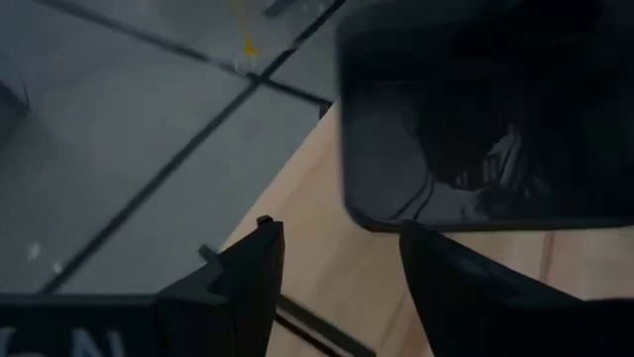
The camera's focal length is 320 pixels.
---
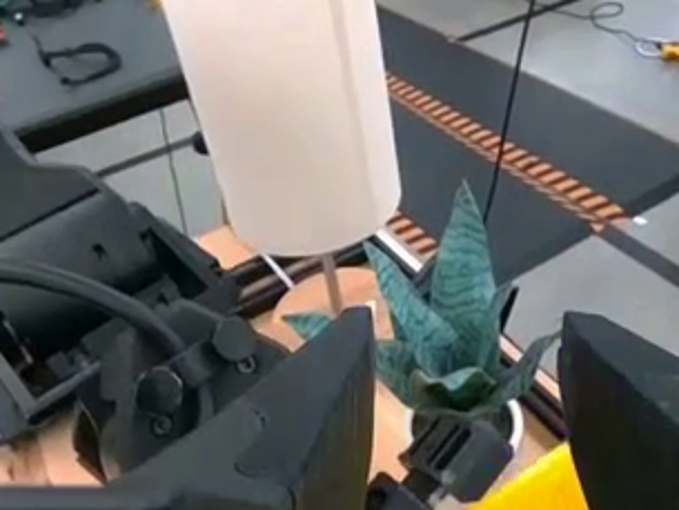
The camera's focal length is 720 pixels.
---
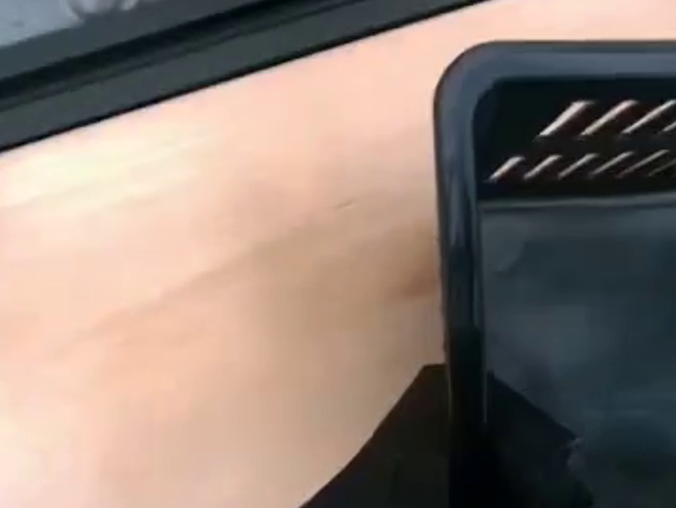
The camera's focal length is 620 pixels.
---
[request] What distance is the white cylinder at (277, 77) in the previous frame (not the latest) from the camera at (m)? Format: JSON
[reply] {"estimate_m": 0.51}
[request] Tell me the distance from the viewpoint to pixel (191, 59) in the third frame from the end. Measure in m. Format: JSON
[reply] {"estimate_m": 2.13}
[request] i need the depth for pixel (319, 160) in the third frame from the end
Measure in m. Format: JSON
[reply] {"estimate_m": 0.43}
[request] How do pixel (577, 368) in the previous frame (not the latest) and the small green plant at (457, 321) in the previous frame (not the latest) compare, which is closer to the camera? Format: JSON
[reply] {"estimate": "pixel (577, 368) in the previous frame (not the latest)"}
